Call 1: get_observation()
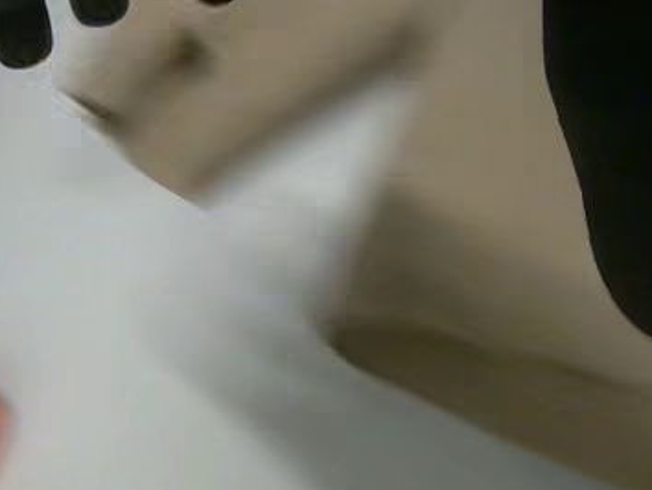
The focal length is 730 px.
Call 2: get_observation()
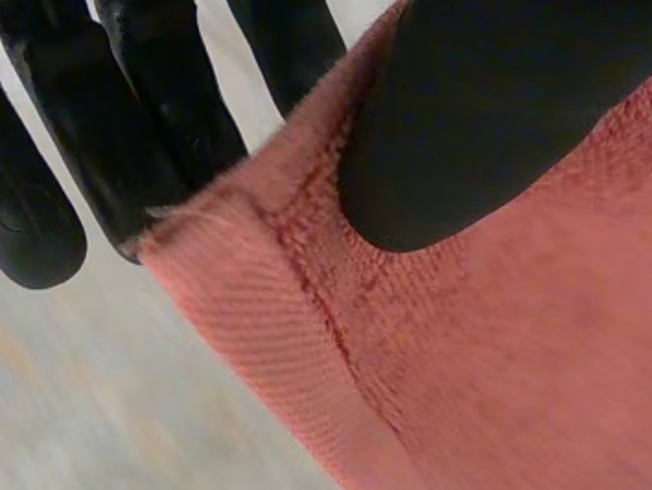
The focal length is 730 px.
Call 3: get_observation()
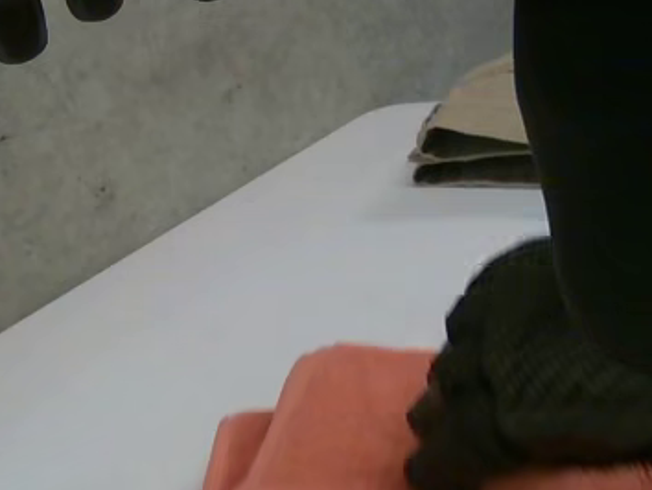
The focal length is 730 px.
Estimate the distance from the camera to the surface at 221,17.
84.1 centimetres
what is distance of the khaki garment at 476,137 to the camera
64.0 centimetres
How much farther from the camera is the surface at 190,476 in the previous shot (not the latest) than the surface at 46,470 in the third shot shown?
15.4 centimetres
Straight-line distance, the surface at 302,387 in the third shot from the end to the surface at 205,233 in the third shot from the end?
10.9 centimetres
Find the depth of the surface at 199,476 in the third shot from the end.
26.9 centimetres
